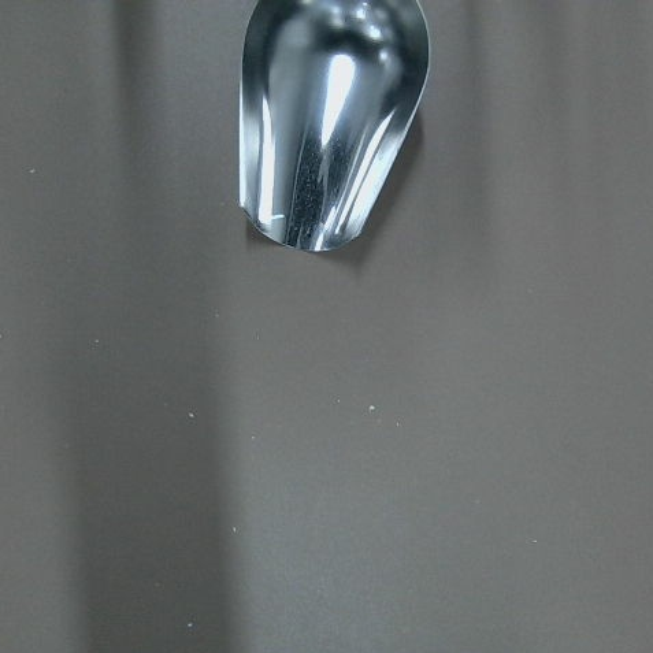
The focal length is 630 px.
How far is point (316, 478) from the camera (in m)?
0.360
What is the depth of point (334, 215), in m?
0.343
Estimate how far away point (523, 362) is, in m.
0.362
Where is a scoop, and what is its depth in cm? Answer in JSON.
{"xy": [336, 69], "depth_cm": 33.4}
